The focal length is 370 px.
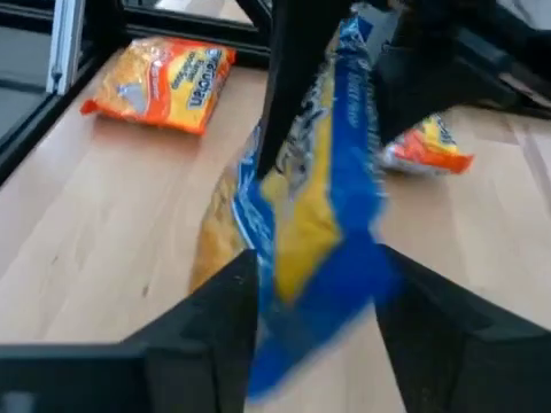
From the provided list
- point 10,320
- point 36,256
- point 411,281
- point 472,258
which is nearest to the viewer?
point 411,281

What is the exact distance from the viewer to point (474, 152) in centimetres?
37.7

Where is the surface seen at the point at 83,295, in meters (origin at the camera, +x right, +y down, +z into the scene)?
(-0.123, 0.057, 0.239)

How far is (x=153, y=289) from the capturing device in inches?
9.72

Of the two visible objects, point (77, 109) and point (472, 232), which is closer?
point (472, 232)

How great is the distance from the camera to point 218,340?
6.1 cm

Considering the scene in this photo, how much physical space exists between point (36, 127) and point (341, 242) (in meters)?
0.343

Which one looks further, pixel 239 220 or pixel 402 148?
pixel 402 148

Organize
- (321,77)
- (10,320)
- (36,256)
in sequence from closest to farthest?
1. (321,77)
2. (10,320)
3. (36,256)

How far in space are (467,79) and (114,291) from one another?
0.751 feet

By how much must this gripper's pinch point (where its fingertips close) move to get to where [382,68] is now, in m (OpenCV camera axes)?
(0.029, -0.069, 0.027)

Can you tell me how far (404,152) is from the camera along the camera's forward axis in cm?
31.5

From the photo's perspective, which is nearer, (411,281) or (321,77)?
(411,281)

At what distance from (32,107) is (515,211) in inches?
17.79

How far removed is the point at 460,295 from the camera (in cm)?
7.5

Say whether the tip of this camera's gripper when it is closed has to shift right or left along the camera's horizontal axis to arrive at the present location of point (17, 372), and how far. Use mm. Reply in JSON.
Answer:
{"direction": "left", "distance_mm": 35}

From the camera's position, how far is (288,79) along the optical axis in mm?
126

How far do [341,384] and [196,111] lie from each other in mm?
250

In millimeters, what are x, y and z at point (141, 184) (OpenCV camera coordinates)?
(-108, -18, 303)

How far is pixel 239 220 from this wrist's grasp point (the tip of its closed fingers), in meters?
0.034

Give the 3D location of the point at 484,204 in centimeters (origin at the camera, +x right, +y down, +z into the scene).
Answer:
(18.7, -0.2, 33.1)

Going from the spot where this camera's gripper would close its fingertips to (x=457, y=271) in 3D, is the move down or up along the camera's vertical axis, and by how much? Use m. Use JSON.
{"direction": "down", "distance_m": 0.031}

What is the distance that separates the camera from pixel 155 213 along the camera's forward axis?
286 mm

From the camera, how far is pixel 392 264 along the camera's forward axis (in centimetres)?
9.0

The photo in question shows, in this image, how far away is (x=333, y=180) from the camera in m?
0.089

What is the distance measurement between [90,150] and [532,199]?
15.73 inches

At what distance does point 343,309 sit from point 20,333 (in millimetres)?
217
